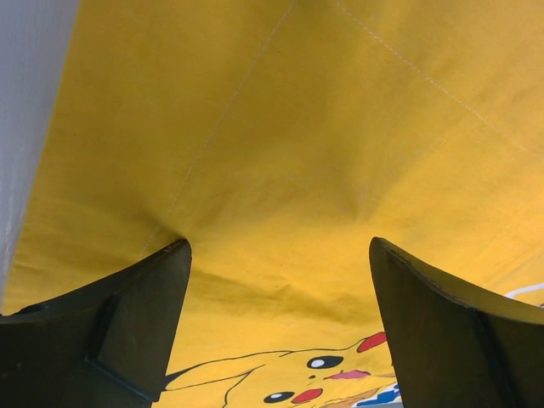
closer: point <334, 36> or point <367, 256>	Point <334, 36>.
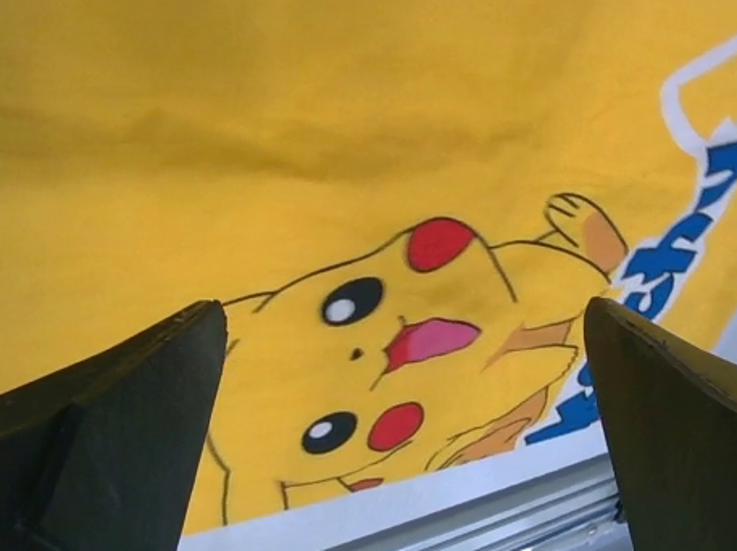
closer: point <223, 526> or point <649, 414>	Point <649, 414>.
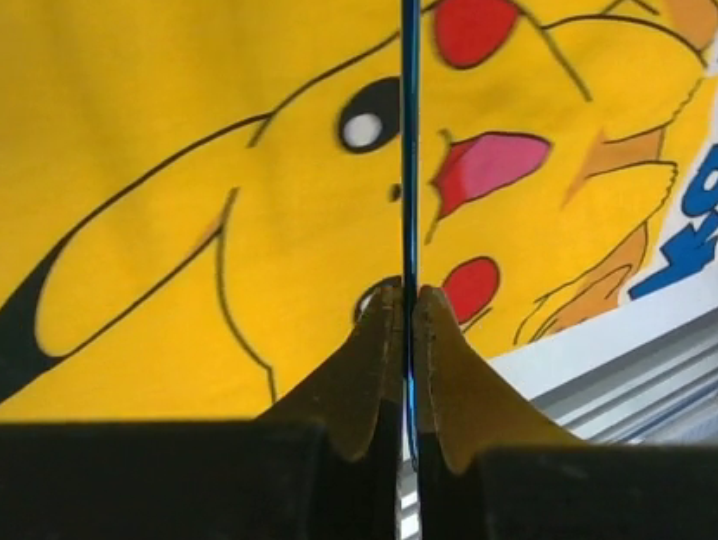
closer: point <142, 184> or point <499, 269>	Point <142, 184>.
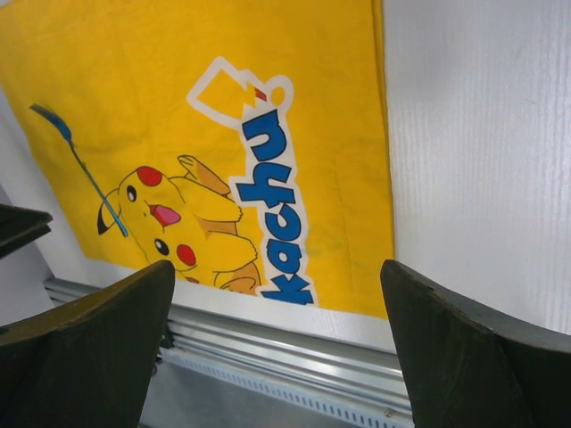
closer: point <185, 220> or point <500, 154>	Point <500, 154>.
